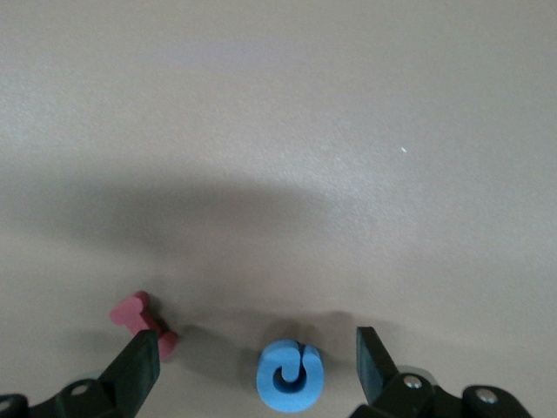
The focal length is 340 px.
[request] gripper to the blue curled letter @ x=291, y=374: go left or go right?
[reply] Hmm, right.
